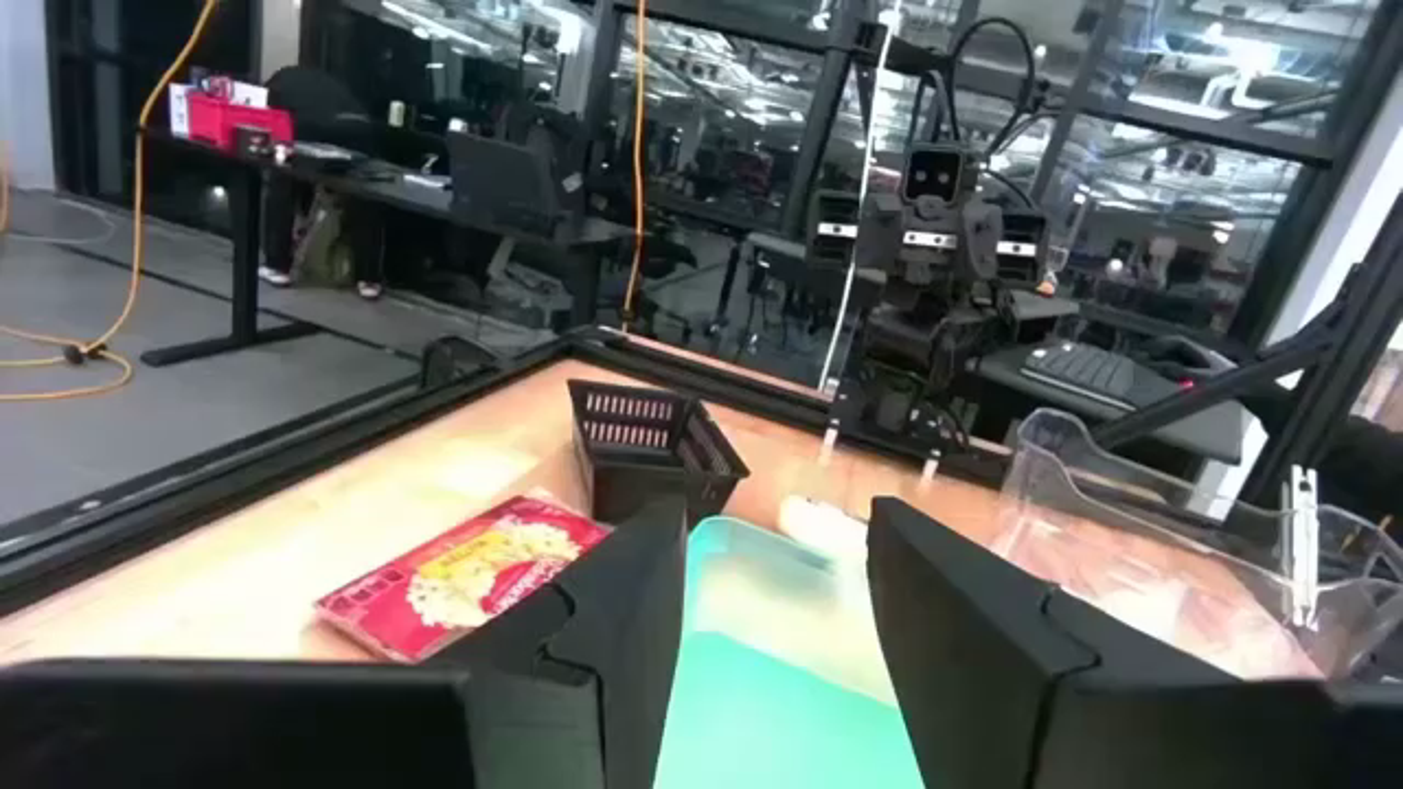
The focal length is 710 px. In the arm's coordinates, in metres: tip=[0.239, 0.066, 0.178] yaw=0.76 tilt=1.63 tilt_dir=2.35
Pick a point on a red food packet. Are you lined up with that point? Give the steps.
Red food packet: at (421, 601)
Spot straight below the gripper: below the picture
Gap right in the picture: about -0.114 m
Gap up in the picture: about 0.214 m
Picture right, in the arm's axes = (cos(yaw), sin(yaw)) = (cos(0.76), sin(0.76)) = (0.725, 0.689)
Picture up, in the arm's axes = (-sin(yaw), cos(yaw)) = (-0.689, 0.725)
Move = gap right * picture right + gap up * picture up = -0.114 * (0.725, 0.689) + 0.214 * (-0.689, 0.725) = (-0.230, 0.077) m
New position = tip + move = (0.239, 0.066) + (-0.230, 0.077) = (0.009, 0.143) m
Distance to move = sqrt((-0.230)^2 + 0.077^2) = 0.243 m
Lined up (within 0.02 m)? 0.243 >= 0.02, so no
